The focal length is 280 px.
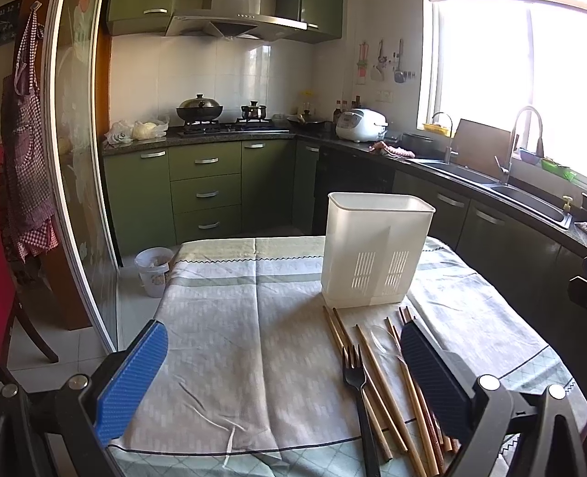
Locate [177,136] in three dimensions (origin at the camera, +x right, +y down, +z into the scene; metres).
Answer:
(-0.732, -0.653, 1.605)

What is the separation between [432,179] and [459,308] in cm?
78.8

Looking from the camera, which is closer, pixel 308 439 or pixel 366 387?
pixel 308 439

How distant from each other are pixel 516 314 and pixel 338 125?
5.164 ft

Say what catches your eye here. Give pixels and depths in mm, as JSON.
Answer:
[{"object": "cloth-covered table", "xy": [212, 312], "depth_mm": 378}, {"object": "black fork", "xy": [362, 413], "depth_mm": 247}, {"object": "white utensil holder", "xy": [373, 252], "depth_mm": 363}]

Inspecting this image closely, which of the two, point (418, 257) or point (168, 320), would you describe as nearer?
point (168, 320)

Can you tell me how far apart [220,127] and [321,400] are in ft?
6.31

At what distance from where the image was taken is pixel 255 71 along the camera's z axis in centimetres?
204.0

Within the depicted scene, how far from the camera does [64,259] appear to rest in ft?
3.12

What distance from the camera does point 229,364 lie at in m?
0.30

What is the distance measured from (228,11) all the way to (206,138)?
90.8 cm

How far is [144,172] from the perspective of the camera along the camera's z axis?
1472mm

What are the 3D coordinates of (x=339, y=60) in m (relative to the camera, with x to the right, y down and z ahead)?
(0.393, -1.474, 1.984)

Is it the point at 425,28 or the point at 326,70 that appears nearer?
the point at 425,28

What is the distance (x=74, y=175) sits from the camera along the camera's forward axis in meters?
0.78

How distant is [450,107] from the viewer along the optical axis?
1.48 meters

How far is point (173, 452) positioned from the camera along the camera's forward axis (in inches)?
7.43

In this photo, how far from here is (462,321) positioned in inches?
14.93
